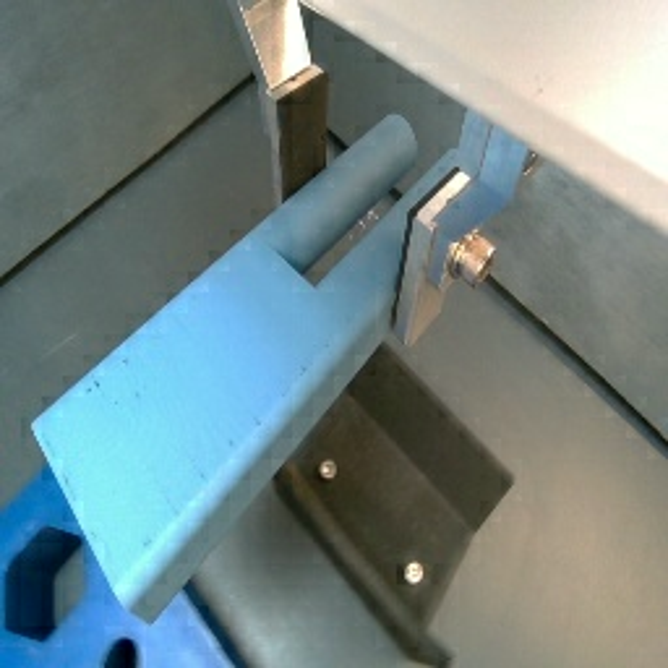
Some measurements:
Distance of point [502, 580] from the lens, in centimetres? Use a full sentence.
The z-distance from the camera to point [502, 580] is 27.7 cm.

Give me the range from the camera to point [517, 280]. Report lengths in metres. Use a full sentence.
The distance from the camera to point [517, 280] is 0.347 m.

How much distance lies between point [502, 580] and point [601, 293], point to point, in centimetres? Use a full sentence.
The straight-line distance between point [502, 580] and point [601, 293] is 18.6 cm.

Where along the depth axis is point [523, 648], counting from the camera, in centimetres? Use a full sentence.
In this image, the depth of point [523, 648] is roughly 26.3 cm.

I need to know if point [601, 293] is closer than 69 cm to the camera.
Yes.

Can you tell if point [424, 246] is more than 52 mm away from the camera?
Yes.

